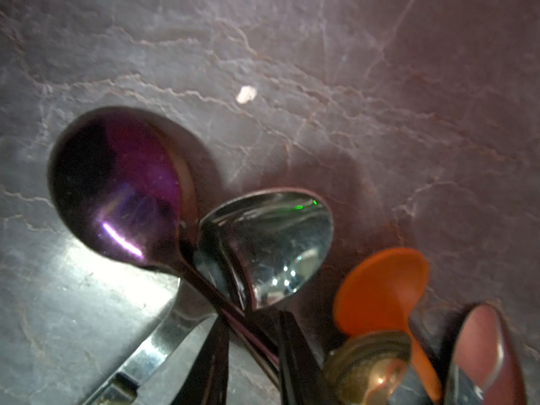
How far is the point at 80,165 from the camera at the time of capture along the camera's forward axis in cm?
6.3

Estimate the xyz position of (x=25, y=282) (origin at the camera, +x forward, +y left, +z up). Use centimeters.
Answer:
(8.4, 9.8, -3.0)

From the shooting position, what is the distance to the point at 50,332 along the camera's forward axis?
0.089m

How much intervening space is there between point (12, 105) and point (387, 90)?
0.459 feet

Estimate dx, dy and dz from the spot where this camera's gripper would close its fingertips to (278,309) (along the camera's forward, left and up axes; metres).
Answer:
(0.003, -0.010, 0.006)

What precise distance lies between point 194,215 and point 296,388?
2.29 inches

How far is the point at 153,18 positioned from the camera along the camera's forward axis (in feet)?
0.250

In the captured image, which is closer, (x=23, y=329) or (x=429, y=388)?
(x=23, y=329)

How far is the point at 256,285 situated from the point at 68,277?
7.6cm

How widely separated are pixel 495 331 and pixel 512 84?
0.331 feet

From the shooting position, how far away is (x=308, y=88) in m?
0.088

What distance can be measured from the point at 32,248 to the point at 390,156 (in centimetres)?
14.7

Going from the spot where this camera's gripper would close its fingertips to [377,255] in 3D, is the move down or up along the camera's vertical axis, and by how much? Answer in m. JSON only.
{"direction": "up", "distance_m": 0.030}

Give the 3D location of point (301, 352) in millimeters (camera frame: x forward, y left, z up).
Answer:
(74, -10, -44)

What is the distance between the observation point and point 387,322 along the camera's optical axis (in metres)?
0.100

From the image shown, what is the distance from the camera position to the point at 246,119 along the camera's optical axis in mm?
86

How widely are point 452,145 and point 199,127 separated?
0.103 metres

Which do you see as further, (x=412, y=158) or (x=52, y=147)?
(x=412, y=158)

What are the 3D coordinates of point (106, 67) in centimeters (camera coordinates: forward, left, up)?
(7.6, 5.9, 4.5)

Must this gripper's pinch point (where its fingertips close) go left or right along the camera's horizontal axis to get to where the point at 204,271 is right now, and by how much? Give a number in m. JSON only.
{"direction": "left", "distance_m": 0.018}

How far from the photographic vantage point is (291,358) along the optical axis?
2.87 inches

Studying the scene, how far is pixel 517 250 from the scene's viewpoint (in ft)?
0.369

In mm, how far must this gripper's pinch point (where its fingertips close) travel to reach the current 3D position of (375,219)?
67

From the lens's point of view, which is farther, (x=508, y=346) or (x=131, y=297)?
(x=508, y=346)

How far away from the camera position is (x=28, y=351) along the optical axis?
0.089 m
